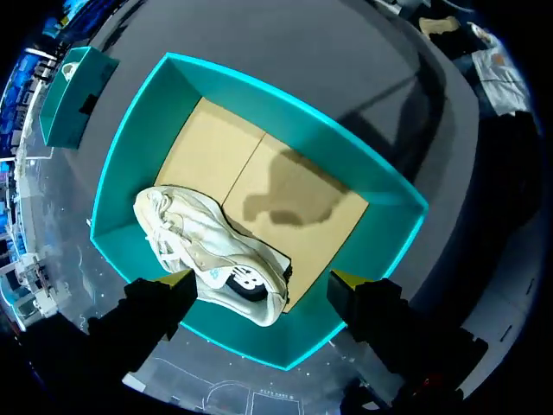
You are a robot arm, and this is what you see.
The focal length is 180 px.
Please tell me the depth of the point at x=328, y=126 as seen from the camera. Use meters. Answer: 0.149 m
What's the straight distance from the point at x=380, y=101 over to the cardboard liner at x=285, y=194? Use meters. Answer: 0.266 m
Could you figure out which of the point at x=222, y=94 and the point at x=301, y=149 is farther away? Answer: the point at x=301, y=149
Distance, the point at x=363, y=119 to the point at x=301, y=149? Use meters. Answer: 0.141 m
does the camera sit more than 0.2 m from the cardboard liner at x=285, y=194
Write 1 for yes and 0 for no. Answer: 1
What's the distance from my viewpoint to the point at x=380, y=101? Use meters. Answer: 0.264 m
